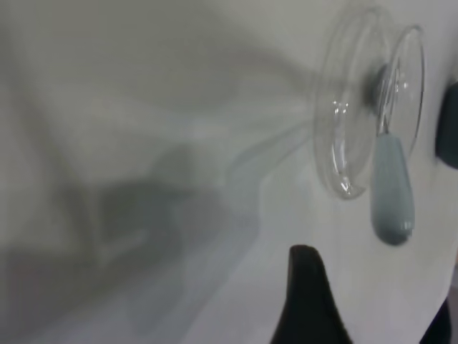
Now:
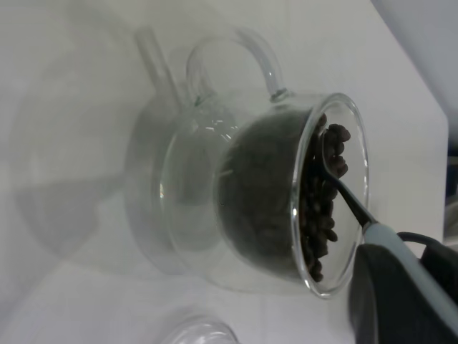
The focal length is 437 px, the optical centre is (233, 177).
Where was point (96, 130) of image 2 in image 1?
out of view
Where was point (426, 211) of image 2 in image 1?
out of view
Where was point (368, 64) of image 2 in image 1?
out of view
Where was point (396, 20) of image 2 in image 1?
out of view
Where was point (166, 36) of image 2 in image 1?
out of view
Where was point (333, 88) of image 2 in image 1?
out of view
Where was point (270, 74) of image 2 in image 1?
out of view
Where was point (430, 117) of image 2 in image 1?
out of view
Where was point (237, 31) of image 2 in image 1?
out of view
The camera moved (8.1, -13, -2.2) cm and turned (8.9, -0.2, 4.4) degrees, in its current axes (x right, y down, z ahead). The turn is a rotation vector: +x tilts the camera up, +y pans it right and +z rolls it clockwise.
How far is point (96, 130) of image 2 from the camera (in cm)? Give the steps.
Same point in image 1: out of view, so can't triangulate
Depth by eye ~ 19.0 cm
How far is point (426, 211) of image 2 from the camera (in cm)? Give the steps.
Same point in image 1: out of view, so can't triangulate
Depth by eye ~ 78.7 cm
